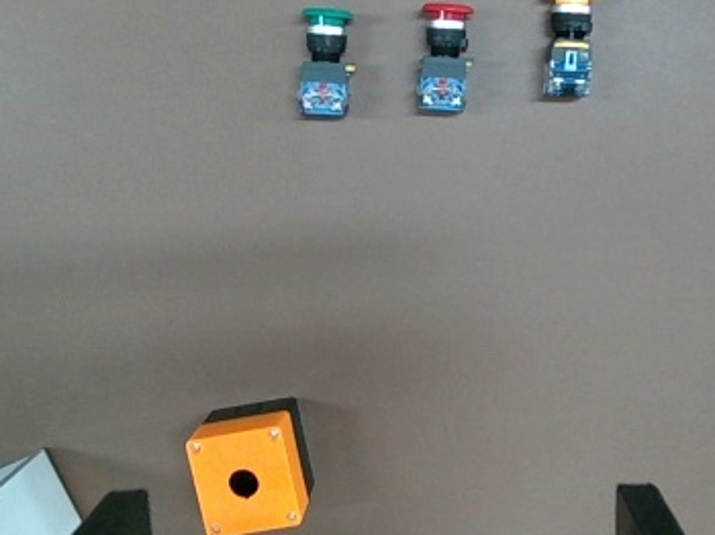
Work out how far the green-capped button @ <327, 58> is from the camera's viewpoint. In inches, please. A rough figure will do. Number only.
23
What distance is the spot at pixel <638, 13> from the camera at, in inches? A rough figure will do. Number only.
22
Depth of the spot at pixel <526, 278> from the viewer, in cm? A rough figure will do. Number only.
61
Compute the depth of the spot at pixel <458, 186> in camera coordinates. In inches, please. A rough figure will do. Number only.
24
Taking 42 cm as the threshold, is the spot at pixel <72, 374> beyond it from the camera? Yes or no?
yes
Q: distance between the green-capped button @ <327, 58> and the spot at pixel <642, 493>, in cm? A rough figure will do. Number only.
48
